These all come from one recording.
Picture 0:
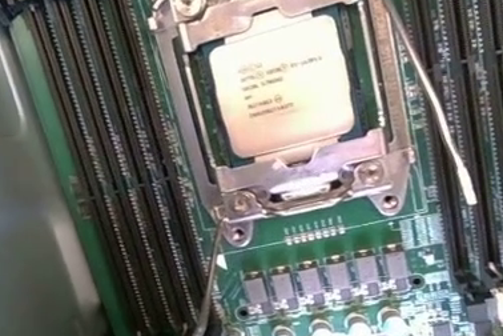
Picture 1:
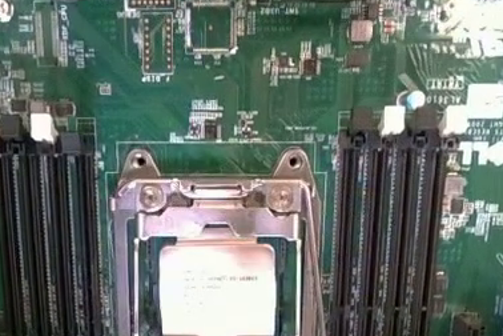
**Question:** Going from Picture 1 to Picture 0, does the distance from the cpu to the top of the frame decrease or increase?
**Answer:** Decrease.

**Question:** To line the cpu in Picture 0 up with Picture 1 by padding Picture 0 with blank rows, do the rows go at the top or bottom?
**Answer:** Top.

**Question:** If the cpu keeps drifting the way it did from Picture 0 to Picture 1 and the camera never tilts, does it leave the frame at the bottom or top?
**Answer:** Bottom.

